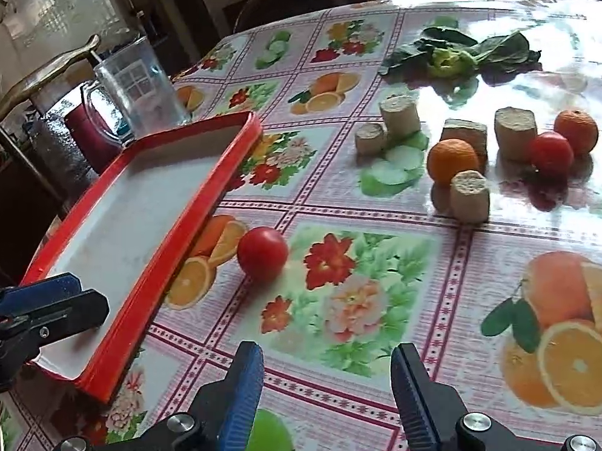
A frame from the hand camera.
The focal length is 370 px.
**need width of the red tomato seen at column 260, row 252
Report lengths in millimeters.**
31 millimeters.

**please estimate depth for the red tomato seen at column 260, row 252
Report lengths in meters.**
0.217 meters.

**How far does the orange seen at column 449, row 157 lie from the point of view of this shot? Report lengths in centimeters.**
21.9 centimeters.

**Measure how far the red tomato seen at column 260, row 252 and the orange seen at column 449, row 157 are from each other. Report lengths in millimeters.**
131 millimeters.

